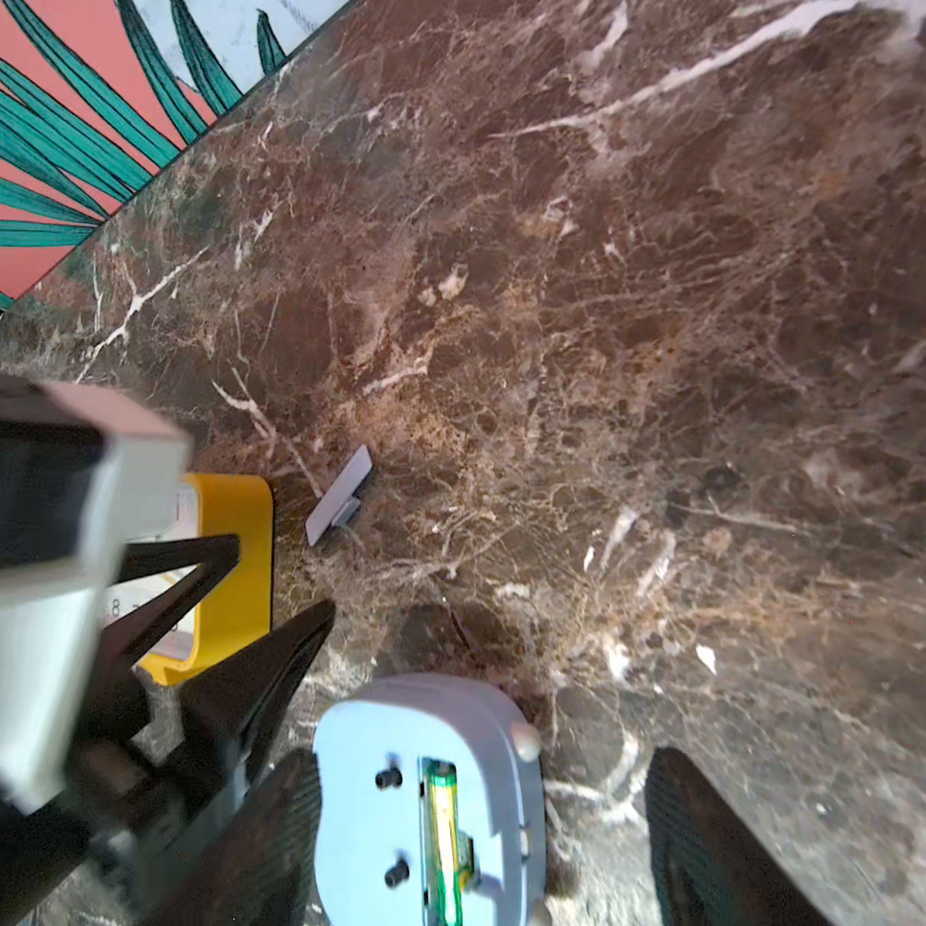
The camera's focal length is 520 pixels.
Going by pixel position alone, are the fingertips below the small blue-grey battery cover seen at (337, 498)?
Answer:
yes
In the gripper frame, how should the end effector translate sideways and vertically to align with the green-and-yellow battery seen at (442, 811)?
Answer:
left 13 mm / down 87 mm
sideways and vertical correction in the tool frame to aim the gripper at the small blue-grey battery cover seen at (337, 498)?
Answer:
left 75 mm / down 42 mm
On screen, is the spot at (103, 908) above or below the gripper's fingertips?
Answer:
below
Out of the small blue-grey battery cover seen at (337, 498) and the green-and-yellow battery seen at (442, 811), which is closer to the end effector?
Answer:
the green-and-yellow battery
